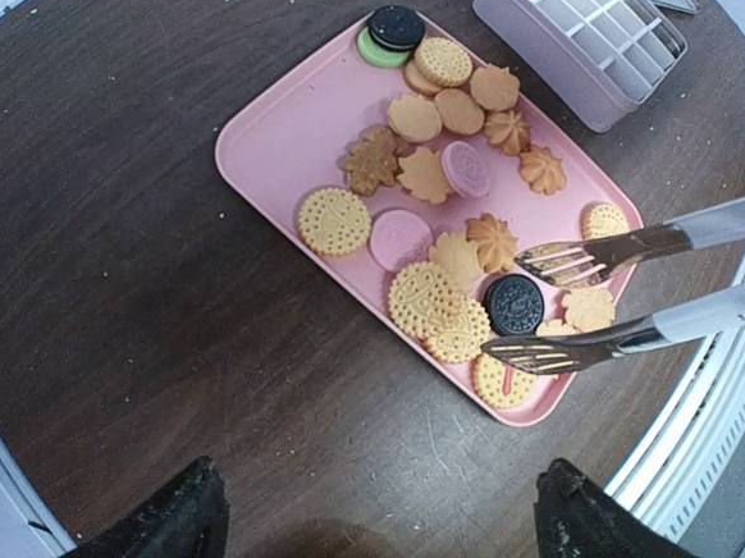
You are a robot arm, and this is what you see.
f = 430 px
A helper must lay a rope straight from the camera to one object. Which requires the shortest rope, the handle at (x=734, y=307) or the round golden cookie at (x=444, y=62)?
the handle

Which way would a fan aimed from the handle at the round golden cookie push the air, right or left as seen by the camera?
left

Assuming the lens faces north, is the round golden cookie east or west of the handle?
west

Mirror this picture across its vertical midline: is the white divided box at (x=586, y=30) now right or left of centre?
left

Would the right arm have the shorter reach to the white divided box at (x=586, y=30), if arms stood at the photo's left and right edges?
yes

